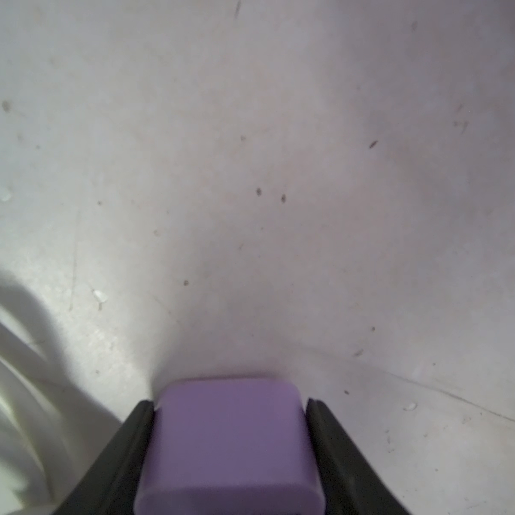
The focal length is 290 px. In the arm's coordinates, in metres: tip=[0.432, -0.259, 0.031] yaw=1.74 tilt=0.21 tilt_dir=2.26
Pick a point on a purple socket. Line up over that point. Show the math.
Purple socket: at (229, 446)
Spot straight below the gripper: (234, 417)
Error right in the image ≈ -0.004 m
Error up in the image ≈ 0.009 m (measured in the arm's xy plane; from this camera angle, the point appears below the landing spot)
Image right, in the arm's axes = (cos(yaw), sin(yaw)) = (cos(1.74), sin(1.74)) = (-0.168, 0.986)
Image up, in the arm's axes = (-sin(yaw), cos(yaw)) = (-0.986, -0.168)
Move = error right × image right + error up × image up = -0.004 × (-0.168, 0.986) + 0.009 × (-0.986, -0.168) = (-0.008, -0.005) m
New position = tip + move = (0.432, -0.259) + (-0.008, -0.005) = (0.424, -0.264) m
Length of the move = √((-0.008)² + (-0.005)²) = 0.009 m
Lined up to begin with (within 0.02 m)? 0.009 < 0.02, so yes
